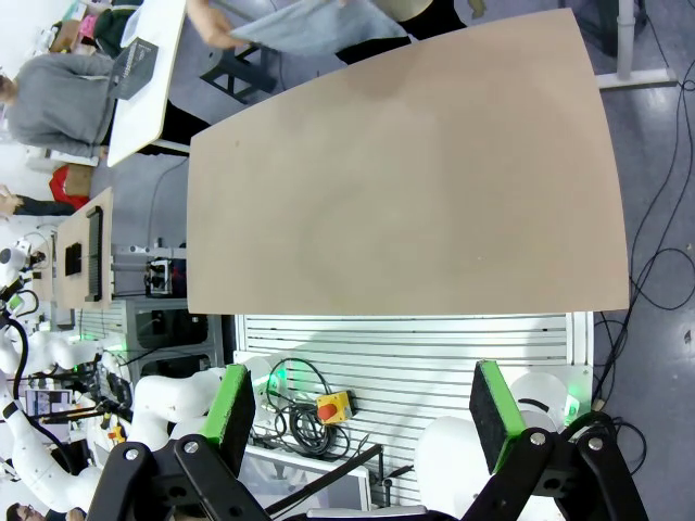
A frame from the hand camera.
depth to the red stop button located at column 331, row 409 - 96 cm.
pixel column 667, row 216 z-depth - 112 cm.
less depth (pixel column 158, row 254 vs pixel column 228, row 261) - Pixel column 228, row 261.
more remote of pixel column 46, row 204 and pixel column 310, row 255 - Pixel column 46, row 204.
